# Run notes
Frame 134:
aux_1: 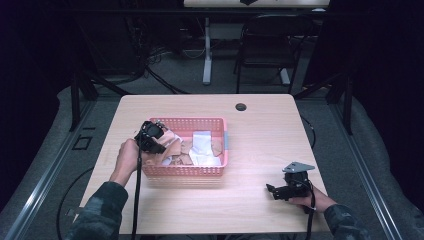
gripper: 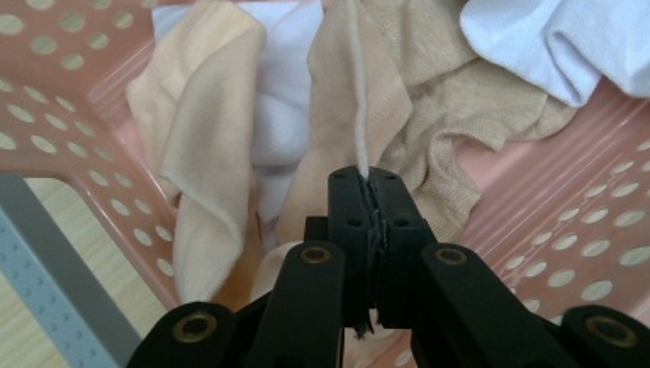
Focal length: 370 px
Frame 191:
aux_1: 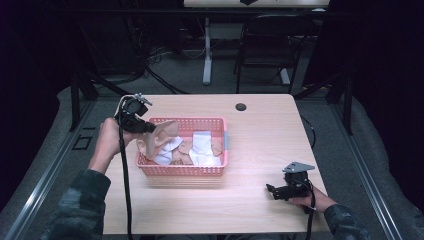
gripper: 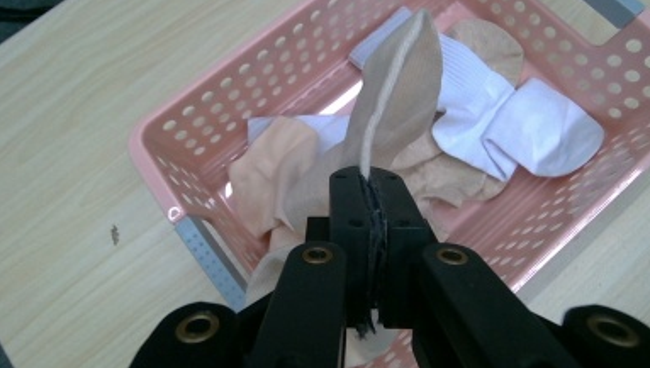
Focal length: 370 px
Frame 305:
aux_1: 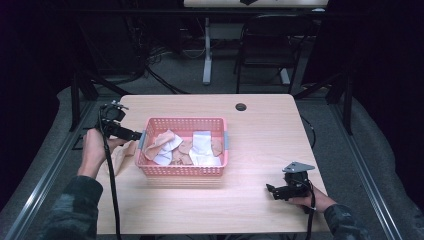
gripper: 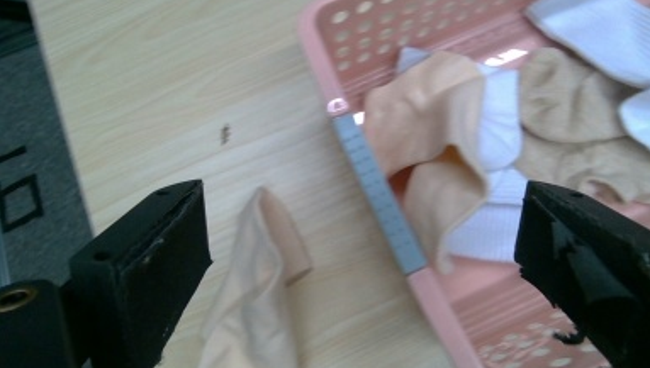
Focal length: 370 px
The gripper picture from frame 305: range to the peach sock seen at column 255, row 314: 23.5 centimeters
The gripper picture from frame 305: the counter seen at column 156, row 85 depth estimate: 28.4 centimeters
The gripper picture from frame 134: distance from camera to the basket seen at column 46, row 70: 16.2 centimeters
